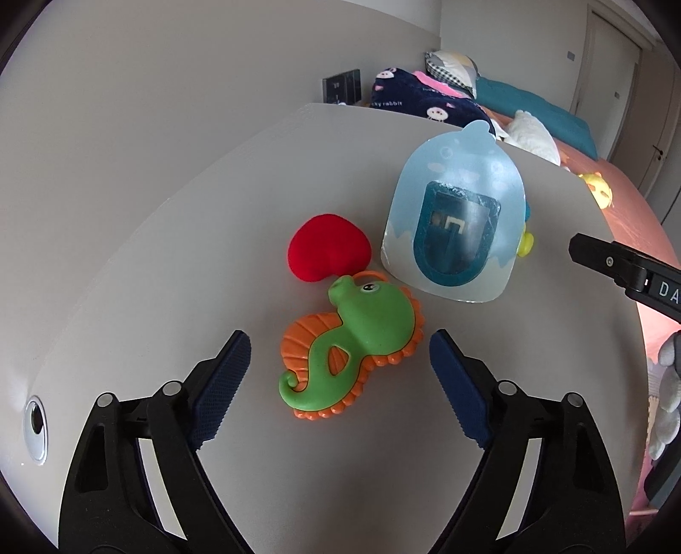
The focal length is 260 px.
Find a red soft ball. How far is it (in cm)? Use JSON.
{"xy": [327, 247], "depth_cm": 14.4}
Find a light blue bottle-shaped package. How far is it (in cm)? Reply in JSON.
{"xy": [455, 226], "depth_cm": 13.7}
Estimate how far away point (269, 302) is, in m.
0.149
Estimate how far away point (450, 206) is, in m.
0.135
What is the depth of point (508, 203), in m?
0.124
